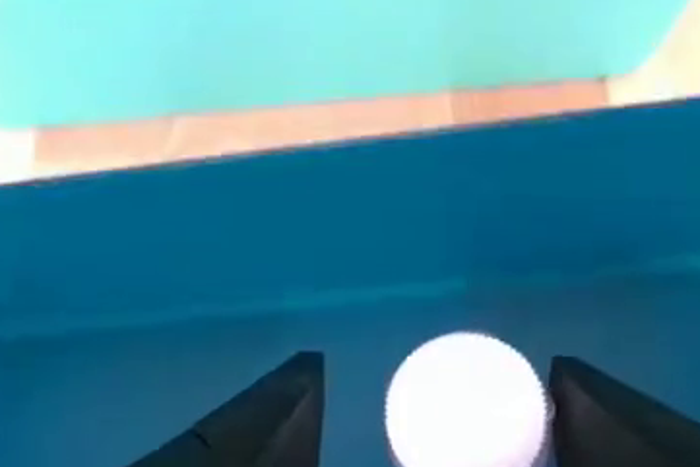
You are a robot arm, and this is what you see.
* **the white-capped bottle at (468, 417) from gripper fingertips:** 11 millimetres
